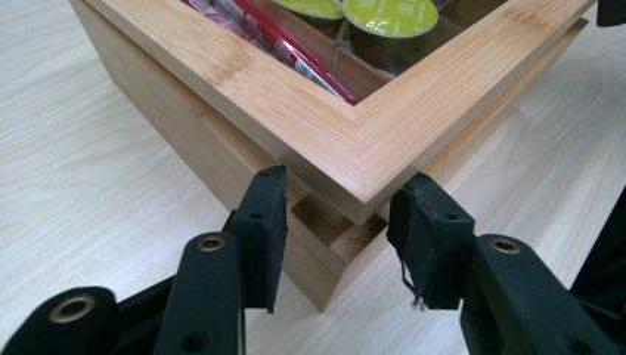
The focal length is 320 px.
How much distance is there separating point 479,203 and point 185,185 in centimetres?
18.7

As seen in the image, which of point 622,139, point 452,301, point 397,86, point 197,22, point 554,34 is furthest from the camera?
point 622,139

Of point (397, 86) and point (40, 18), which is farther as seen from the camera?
point (40, 18)

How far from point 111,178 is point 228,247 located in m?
0.168

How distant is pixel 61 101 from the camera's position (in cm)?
22.9

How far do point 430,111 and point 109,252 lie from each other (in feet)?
0.572

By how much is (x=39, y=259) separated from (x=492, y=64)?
0.231m

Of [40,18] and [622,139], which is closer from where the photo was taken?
[622,139]

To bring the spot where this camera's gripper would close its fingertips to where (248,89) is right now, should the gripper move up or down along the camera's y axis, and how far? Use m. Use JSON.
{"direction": "up", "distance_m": 0.034}

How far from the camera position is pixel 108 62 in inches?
8.45

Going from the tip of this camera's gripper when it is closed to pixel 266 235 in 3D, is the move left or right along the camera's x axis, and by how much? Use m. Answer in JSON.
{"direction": "left", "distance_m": 0.020}

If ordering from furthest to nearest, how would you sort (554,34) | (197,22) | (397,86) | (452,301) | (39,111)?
(39,111) → (554,34) → (197,22) → (397,86) → (452,301)

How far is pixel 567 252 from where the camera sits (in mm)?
191

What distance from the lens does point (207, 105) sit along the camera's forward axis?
121 millimetres

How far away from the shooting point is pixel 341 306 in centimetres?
16.5

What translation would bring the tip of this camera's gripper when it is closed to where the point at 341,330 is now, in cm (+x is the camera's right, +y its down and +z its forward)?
(0.5, 6.8, 4.5)

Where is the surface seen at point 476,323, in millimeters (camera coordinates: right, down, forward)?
(35, 31, 68)

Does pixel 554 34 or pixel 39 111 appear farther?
pixel 39 111

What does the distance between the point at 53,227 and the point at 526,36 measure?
25.4 cm

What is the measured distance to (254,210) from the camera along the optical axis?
76mm

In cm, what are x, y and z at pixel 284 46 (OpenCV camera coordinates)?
(-1.5, -6.8, 16.6)

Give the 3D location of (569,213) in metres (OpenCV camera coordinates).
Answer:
(0.166, 0.023, 0.206)

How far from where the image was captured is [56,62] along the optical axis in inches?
9.91

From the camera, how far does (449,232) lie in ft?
0.236

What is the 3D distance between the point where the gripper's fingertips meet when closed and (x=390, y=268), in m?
0.084

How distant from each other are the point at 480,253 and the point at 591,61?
0.356 metres

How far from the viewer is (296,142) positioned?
87 mm
